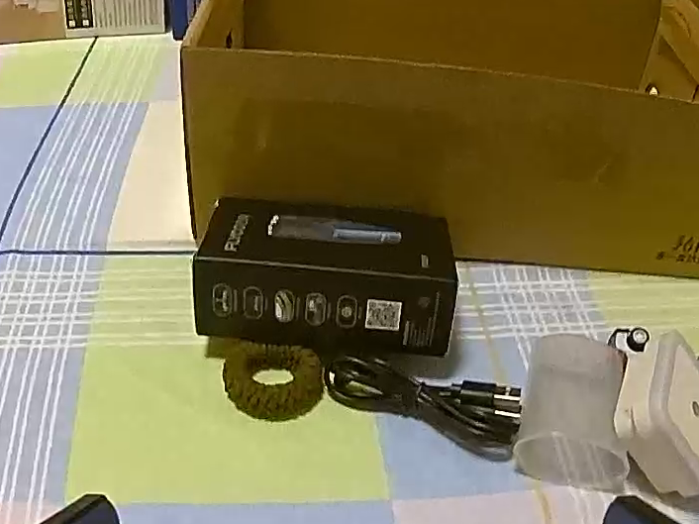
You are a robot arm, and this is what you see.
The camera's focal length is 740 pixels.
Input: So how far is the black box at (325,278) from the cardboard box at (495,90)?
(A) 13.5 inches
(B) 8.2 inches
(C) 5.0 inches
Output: (C) 5.0 inches
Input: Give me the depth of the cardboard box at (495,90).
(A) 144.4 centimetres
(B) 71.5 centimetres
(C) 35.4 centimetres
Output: (C) 35.4 centimetres
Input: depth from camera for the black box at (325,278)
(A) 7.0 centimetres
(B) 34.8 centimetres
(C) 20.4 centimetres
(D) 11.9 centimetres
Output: (B) 34.8 centimetres
